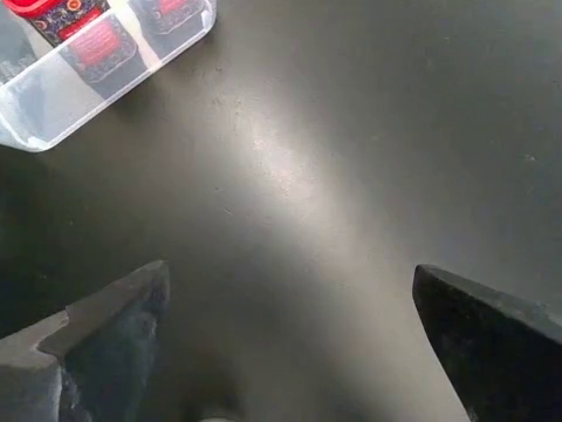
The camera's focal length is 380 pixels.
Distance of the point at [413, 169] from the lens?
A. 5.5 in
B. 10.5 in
B
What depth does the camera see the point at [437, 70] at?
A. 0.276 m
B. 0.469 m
A
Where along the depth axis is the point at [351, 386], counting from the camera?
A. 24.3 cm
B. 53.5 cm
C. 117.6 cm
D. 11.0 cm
A
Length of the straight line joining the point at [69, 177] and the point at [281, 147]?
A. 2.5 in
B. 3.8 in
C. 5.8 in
C
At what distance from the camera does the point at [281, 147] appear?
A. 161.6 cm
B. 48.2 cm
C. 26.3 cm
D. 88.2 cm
C
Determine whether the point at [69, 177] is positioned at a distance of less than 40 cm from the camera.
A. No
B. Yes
B
